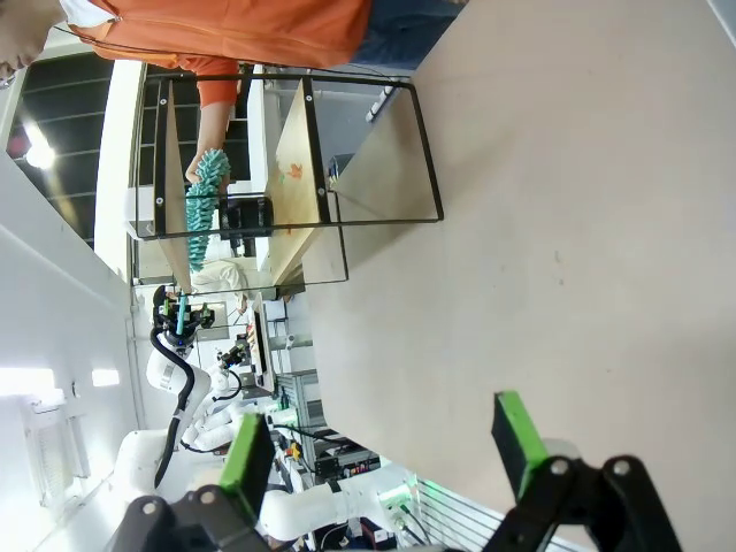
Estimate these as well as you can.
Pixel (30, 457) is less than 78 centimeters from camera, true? Nope.
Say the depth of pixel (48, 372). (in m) I'd estimate 2.504 meters.
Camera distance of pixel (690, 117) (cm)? 19.9 centimeters from the camera.
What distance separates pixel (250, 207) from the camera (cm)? It's about 76.2 centimeters away.
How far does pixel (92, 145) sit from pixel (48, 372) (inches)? Close to 149.5 inches.
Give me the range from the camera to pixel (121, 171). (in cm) The depth is 495.5 centimeters.
